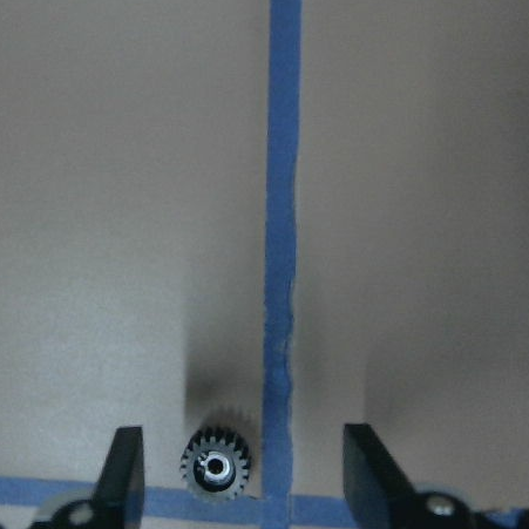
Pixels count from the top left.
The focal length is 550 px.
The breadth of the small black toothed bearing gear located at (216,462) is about 2.2 cm.
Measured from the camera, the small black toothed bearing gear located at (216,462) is 17.4 cm away.
